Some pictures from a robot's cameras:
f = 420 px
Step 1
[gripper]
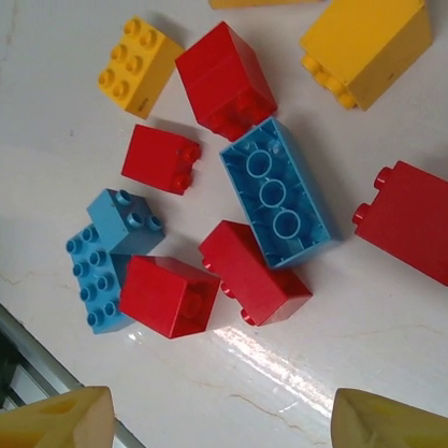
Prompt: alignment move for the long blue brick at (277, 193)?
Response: Right: 2.6 cm; up: 1.0 cm.

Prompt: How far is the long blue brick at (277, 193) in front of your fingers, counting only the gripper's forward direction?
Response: 12.3 cm.

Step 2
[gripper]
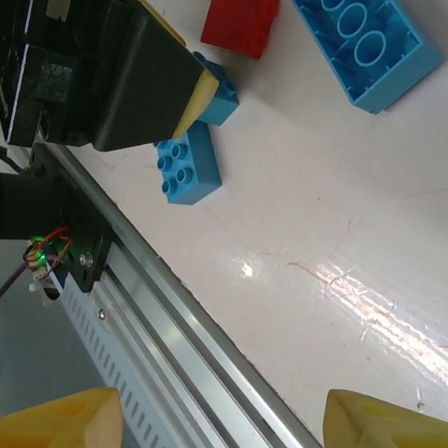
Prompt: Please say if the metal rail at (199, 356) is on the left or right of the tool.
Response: Left.

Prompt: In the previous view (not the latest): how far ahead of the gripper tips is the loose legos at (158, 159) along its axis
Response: 16.7 cm.

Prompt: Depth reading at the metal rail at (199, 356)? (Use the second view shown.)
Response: 27.7 cm.

